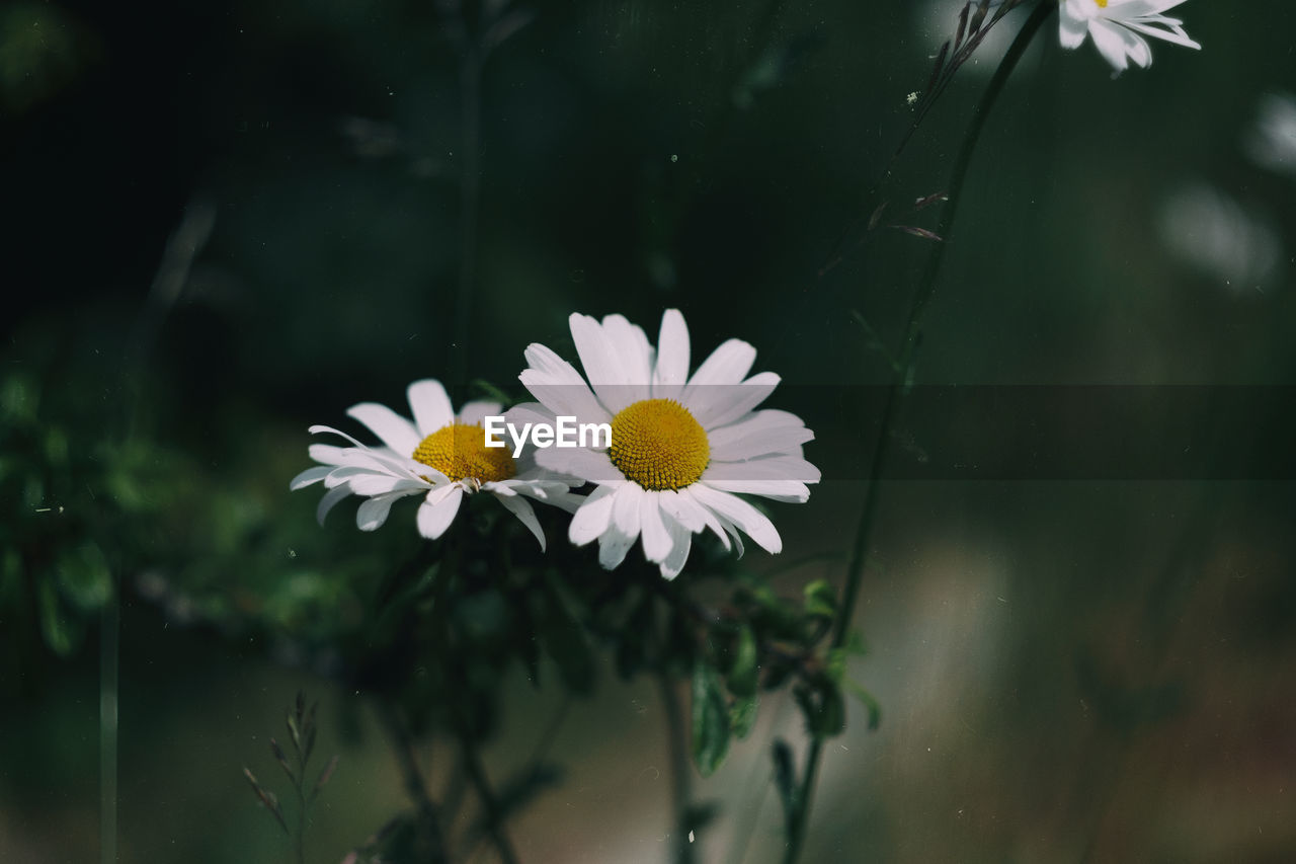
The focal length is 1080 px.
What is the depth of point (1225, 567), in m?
0.23
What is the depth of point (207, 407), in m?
0.24
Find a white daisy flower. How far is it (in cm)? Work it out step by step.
Pixel: (666, 439)
Edges: (527, 356), (801, 501)
Size in the image = √((801 − 527)² + (501 − 356)²) = 310 px
Real size ≈ 4.7 cm
Distance = focal length × real size / size in the image = 1080 × 4.7 / 310 = 16.4 cm
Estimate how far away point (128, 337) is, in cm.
23.1
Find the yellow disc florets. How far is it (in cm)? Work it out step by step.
Pixel: (658, 445)
Edges: (612, 421), (705, 466)
Size in the image = √((705 − 612)² + (466 − 421)²) = 103 px
Real size ≈ 1.6 cm
Distance = focal length × real size / size in the image = 1080 × 1.6 / 103 = 16.8 cm
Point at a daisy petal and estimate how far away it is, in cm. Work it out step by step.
Pixel: (758, 436)
Edges: (711, 445), (813, 433)
Size in the image = √((813 − 711)² + (445 − 433)²) = 103 px
Real size ≈ 1.6 cm
Distance = focal length × real size / size in the image = 1080 × 1.6 / 103 = 16.8 cm
